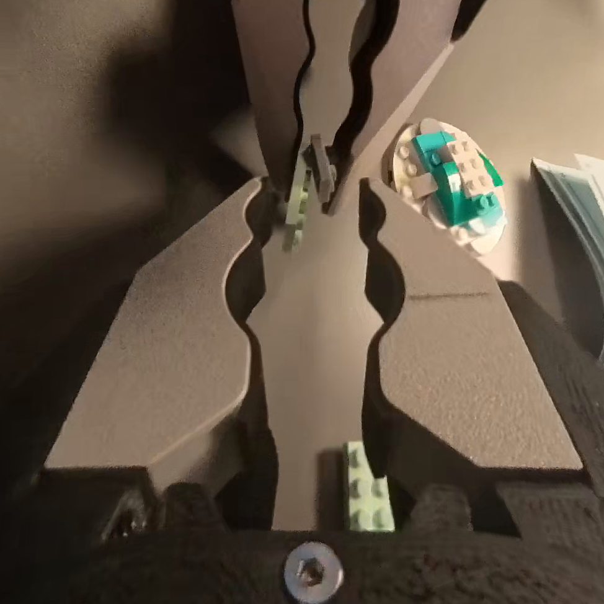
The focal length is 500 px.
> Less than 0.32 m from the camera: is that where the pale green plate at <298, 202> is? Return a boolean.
true
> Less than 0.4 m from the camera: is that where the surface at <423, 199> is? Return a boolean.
true
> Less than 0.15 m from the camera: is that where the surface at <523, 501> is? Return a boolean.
true
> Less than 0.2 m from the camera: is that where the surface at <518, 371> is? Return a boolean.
true
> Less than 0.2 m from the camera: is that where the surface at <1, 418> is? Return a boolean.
true
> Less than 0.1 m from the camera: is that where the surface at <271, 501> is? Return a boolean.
false
